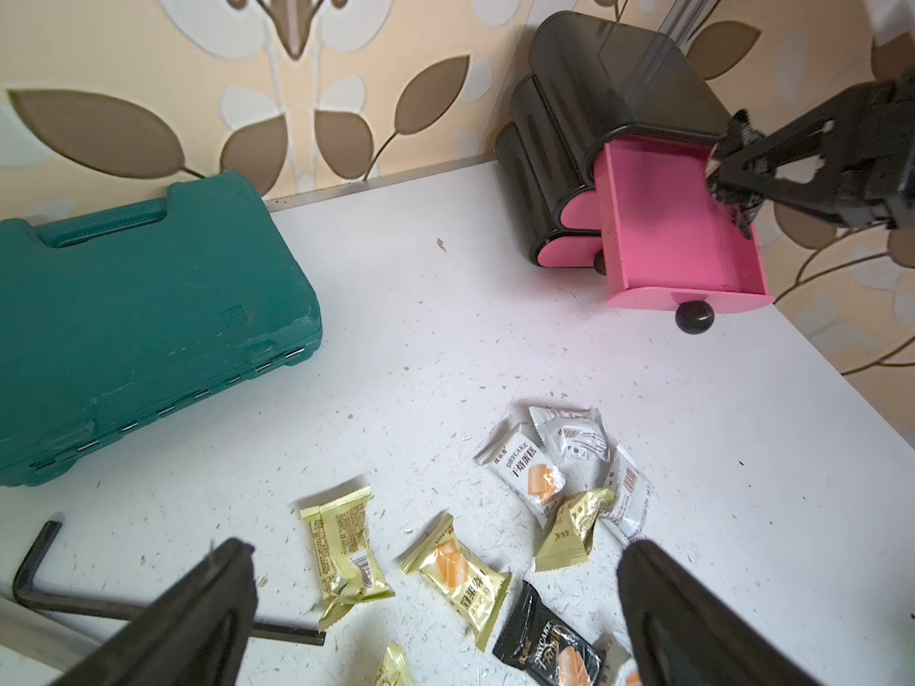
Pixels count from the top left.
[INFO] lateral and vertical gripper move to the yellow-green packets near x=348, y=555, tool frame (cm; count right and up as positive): -6.5, -16.2
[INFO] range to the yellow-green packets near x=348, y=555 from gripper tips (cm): 20.9
